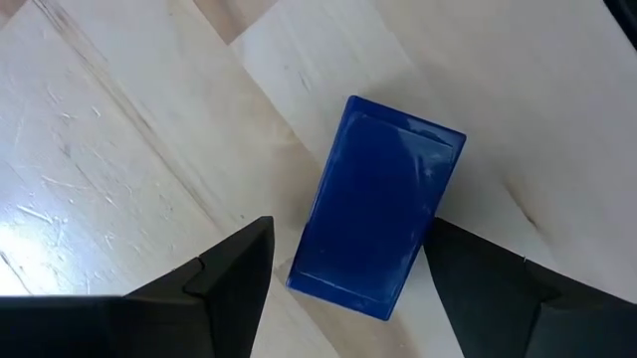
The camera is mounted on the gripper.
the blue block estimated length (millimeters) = 57
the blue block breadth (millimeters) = 31
